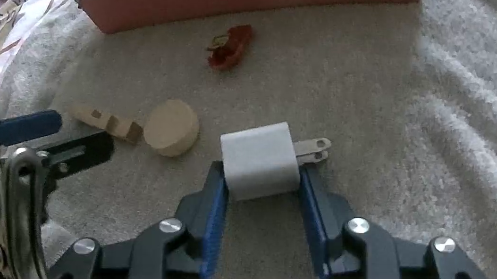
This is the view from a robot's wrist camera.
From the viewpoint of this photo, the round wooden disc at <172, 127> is 146 millimetres away.
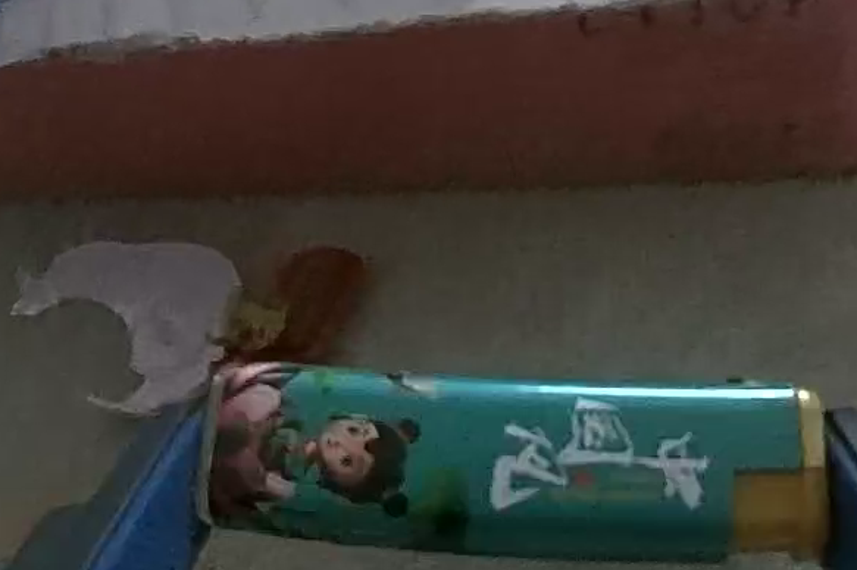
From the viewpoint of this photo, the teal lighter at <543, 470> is 103 millimetres away.
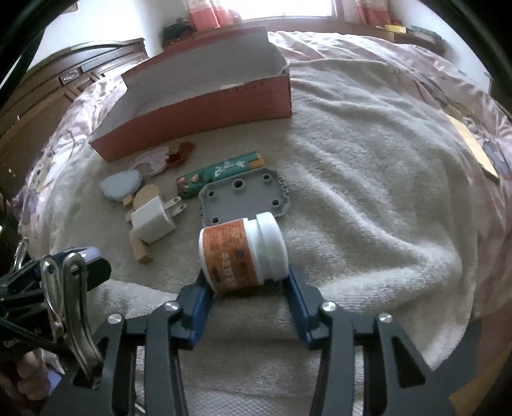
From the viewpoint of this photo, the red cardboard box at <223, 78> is 277 millimetres away.
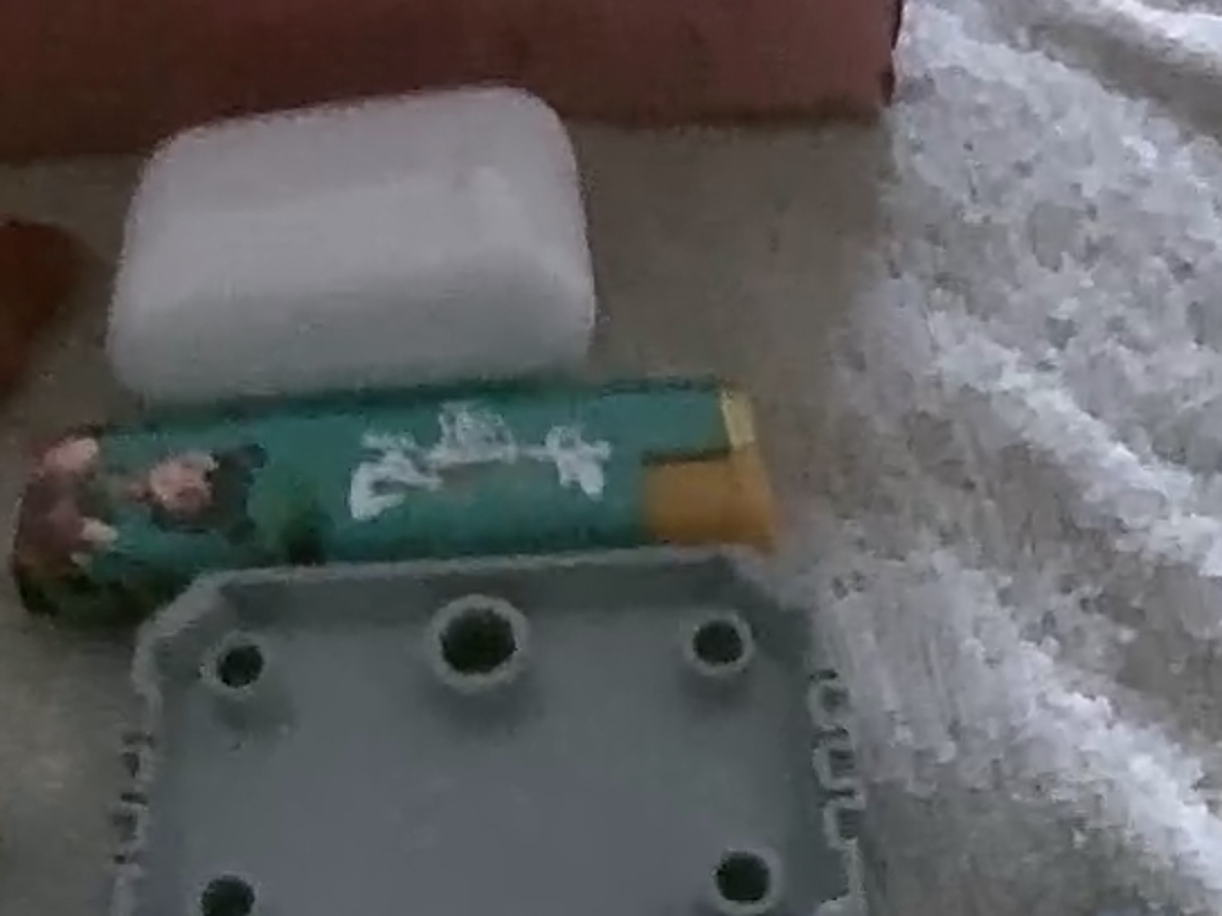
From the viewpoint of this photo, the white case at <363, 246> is 146 millimetres away.
